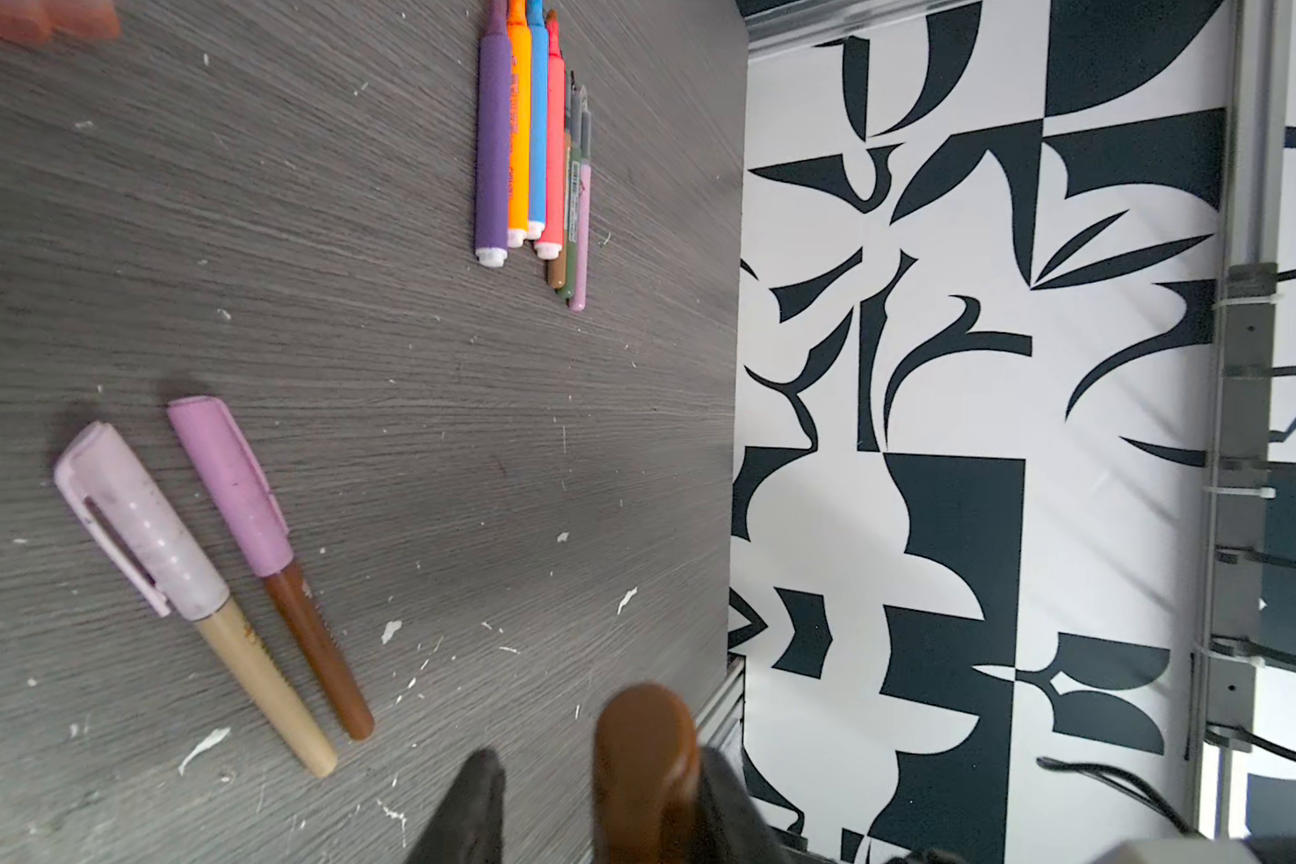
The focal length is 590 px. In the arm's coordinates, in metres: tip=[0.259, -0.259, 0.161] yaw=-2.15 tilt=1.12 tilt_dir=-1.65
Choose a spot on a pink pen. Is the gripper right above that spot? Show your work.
Pink pen: pixel (104, 482)
Spot straight below the gripper: (115, 639)
Gap right in the picture: about -0.007 m
Gap up in the picture: about 0.042 m
Picture right, in the arm's axes = (cos(yaw), sin(yaw)) = (cos(-2.15), sin(-2.15)) = (-0.547, -0.837)
Picture up, in the arm's axes = (-sin(yaw), cos(yaw)) = (0.837, -0.547)
Move = gap right * picture right + gap up * picture up = -0.007 * (-0.547, -0.837) + 0.042 * (0.837, -0.547) = (0.039, -0.017) m
New position = tip + move = (0.259, -0.259) + (0.039, -0.017) = (0.298, -0.276) m
Distance to move = sqrt(0.039^2 + (-0.017)^2) = 0.043 m
Lined up (within 0.02 m)? 0.043 >= 0.02, so no
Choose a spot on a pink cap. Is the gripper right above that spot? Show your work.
Pink cap: pixel (203, 423)
Spot straight below the gripper: (115, 639)
Gap right in the picture: about 0.017 m
Gap up in the picture: about 0.056 m
Picture right, in the arm's axes = (cos(yaw), sin(yaw)) = (cos(-2.15), sin(-2.15)) = (-0.547, -0.837)
Picture up, in the arm's axes = (-sin(yaw), cos(yaw)) = (0.837, -0.547)
Move = gap right * picture right + gap up * picture up = 0.017 * (-0.547, -0.837) + 0.056 * (0.837, -0.547) = (0.038, -0.045) m
New position = tip + move = (0.259, -0.259) + (0.038, -0.045) = (0.297, -0.304) m
Distance to move = sqrt(0.038^2 + (-0.045)^2) = 0.059 m
Lined up (within 0.02 m)? 0.059 >= 0.02, so no
